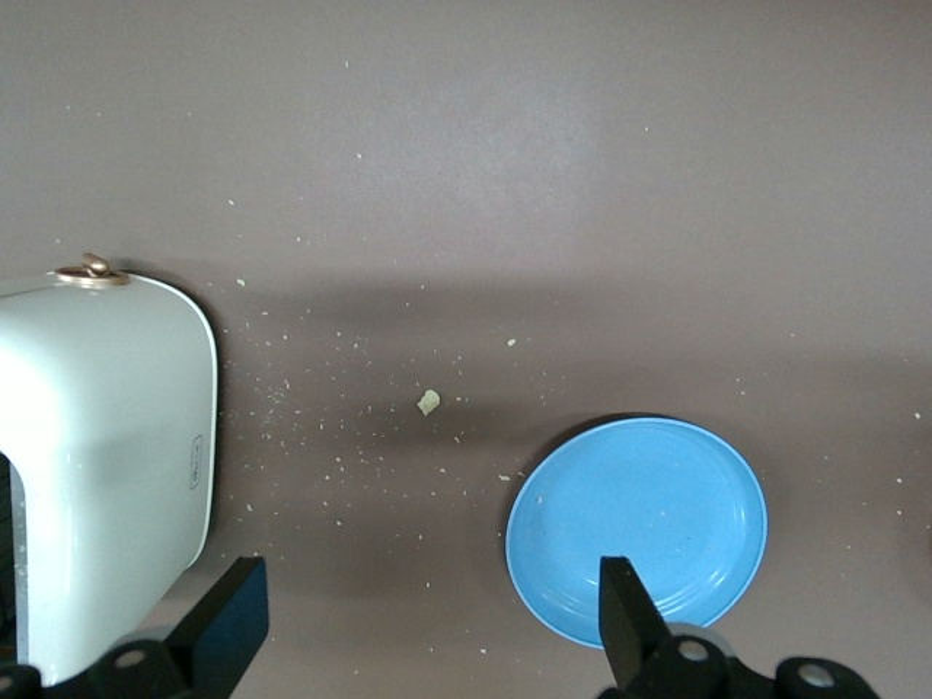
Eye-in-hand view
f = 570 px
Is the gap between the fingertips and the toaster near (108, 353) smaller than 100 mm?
no
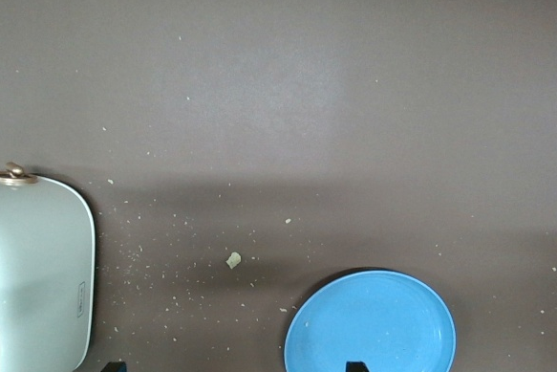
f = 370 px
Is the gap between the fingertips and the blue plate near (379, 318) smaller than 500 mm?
yes
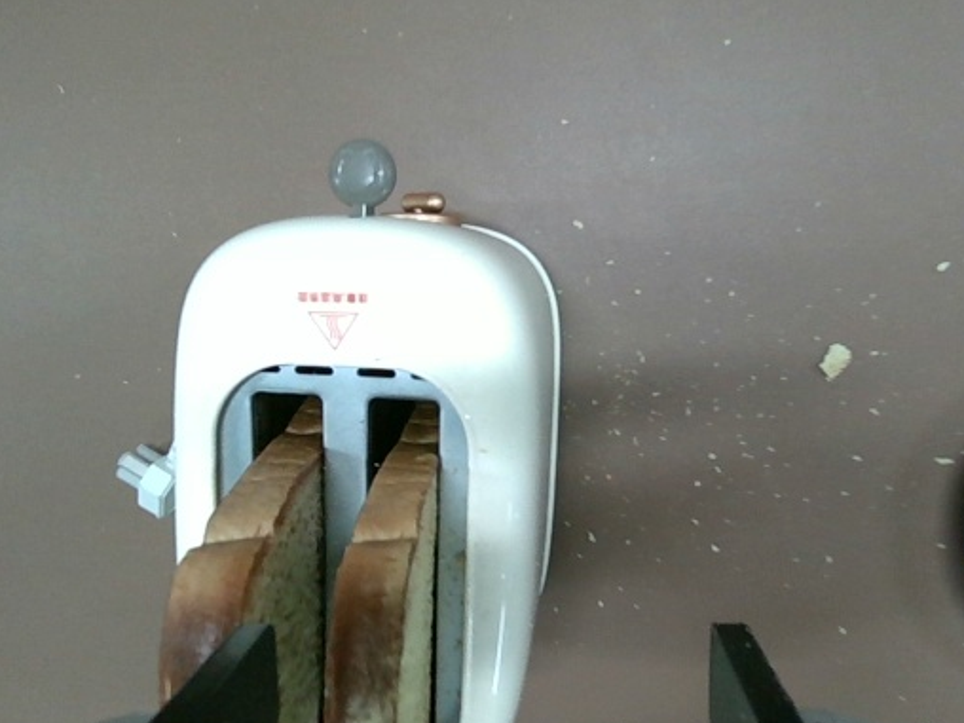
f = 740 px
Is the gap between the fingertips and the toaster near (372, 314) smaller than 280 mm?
yes
